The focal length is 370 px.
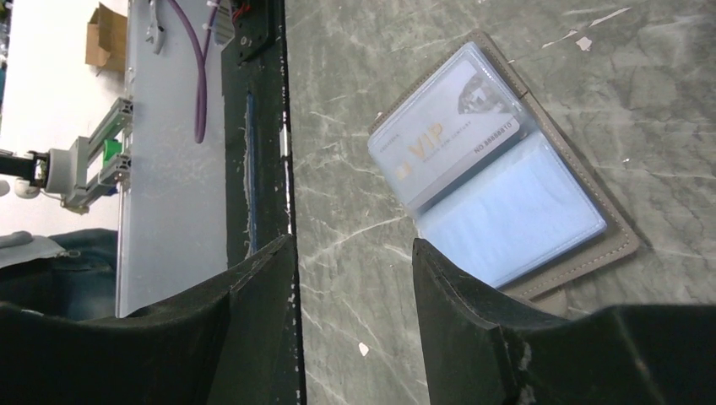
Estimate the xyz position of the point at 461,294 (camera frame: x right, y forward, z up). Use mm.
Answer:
(23, 87, -22)

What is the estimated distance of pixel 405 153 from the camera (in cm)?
24.4

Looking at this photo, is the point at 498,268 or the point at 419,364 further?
the point at 419,364

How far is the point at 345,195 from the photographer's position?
30.6cm

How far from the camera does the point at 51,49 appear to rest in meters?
2.22

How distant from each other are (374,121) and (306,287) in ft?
0.52

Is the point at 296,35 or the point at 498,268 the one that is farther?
the point at 296,35

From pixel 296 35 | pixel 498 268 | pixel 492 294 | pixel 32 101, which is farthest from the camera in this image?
pixel 32 101

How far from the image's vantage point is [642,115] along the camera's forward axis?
0.571 feet

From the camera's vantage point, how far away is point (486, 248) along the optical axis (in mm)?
205

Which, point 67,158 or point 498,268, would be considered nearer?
point 498,268

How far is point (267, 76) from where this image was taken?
1.325ft

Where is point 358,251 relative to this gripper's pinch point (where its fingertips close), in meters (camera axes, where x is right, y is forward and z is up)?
(0.001, 0.141, -0.022)

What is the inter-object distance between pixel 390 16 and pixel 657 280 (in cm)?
24.9

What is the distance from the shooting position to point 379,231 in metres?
0.28

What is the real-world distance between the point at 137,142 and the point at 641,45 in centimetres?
78.0

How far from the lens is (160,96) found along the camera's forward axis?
605mm

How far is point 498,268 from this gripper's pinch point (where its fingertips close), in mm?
95

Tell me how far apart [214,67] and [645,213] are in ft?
1.65

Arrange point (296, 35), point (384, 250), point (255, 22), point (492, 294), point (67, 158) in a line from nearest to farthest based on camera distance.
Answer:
point (492, 294) < point (384, 250) < point (296, 35) < point (255, 22) < point (67, 158)

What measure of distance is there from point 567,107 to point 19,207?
2164 mm

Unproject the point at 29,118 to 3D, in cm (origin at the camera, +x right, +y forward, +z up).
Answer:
(-190.2, 205.5, 46.6)

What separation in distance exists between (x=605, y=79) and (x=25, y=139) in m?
2.74

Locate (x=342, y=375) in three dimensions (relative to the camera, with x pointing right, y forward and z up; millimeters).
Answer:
(-18, 290, -139)

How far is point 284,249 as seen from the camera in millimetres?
131

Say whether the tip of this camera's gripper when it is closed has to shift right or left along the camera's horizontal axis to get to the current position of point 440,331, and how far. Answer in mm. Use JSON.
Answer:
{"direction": "right", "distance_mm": 25}

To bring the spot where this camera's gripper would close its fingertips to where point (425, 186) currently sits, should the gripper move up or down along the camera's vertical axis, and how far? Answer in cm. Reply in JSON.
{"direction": "up", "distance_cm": 2.8}
